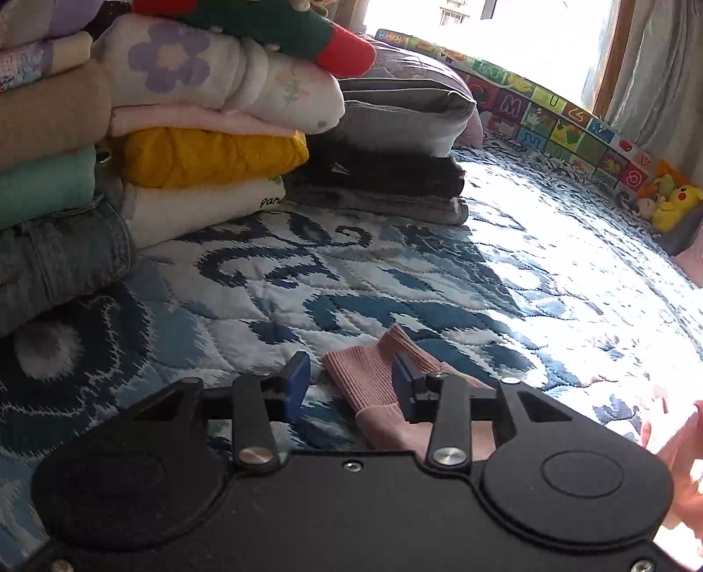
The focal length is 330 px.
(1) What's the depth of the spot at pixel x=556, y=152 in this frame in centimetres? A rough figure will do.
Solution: 139 centimetres
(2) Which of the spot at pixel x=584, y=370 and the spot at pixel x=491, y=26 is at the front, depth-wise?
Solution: The spot at pixel x=584, y=370
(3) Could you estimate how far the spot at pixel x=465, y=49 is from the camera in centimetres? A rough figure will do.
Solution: 125 centimetres
